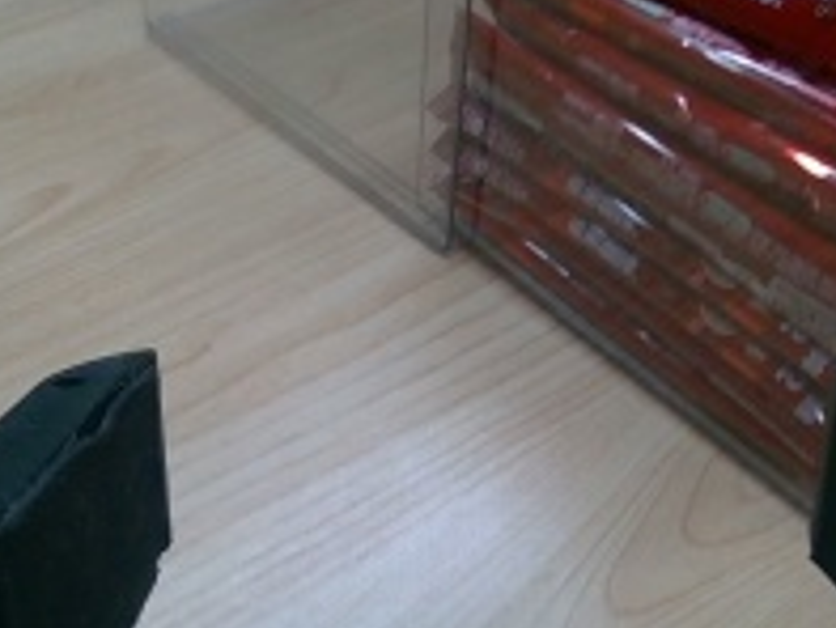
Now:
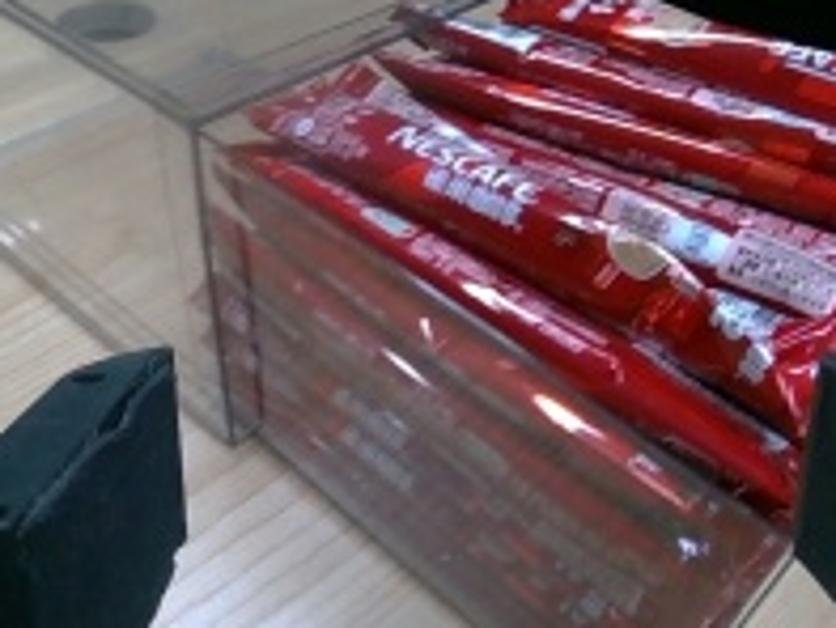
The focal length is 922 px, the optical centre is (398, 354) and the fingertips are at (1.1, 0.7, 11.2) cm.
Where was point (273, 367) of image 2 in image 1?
[503, 167]
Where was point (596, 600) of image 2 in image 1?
[818, 358]
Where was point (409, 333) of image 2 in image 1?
[661, 105]
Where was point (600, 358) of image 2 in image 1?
out of view
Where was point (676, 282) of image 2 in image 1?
out of view
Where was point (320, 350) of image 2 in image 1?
[562, 137]
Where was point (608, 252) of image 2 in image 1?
out of view
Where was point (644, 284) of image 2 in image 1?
out of view
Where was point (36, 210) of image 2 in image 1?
[259, 54]
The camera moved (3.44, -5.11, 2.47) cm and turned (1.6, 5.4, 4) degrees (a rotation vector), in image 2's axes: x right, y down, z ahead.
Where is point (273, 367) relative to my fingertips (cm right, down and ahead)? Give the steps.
Match in image 1: (503, 167)
Lens distortion: small
With the camera's turn undone = (503, 167) rotated by (-1.6, -5.4, -4) degrees = (403, 191)
Parallax in y = 191 - 367 = -176 px
Pixels from centre = 191 - 354 = -163 px
Depth = (focal length × move down - pixels from centre × move ahead) / parallax = (922 × (-5.11) - (-163) × 2.47) / (-176) = (-4711.42 - (-402.61)) / (-176) = -4308.81 / (-176) = 24.5 cm
Right of the camera = (x - centre x) × depth / focal length = (273 - 398) × 24.5 / 922 = -3.3 cm
Down from the camera = (y - centre y) × depth / focal length = (367 - 354) × 24.5 / 922 = 0.3 cm
Offset = (right, down, depth) - fingertips = (-3.3, 0.3, 24.5) - (1.1, 0.7, 11.2) = (-4.4, -0.4, 13.3) cm
Between the fingers? no
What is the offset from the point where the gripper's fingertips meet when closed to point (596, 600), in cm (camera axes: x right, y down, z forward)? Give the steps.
Match in image 1: (818, 358)
Lens distortion: small
With the camera's turn undone = (818, 358) rotated by (-1.6, -5.4, -4) degrees = (717, 358)
Parallax in y = 358 - 600 = -242 px
Pixels from centre = 358 - 354 = 4 px
Depth = (focal length × move down - pixels from centre × move ahead) / parallax = (922 × (-5.11) - 4 × 2.47) / (-242) = (-4711.42 - 9.88) / (-242) = -4721.3 / (-242) = 19.5 cm
Right of the camera = (x - centre x) × depth / focal length = (596 - 398) × 19.5 / 922 = 4.2 cm
Down from the camera = (y - centre y) × depth / focal length = (600 - 354) × 19.5 / 922 = 5.2 cm
Offset = (right, down, depth) - fingertips = (4.2, 5.2, 19.5) - (1.1, 0.7, 11.2) = (3.1, 4.5, 8.3) cm
Between the fingers? no
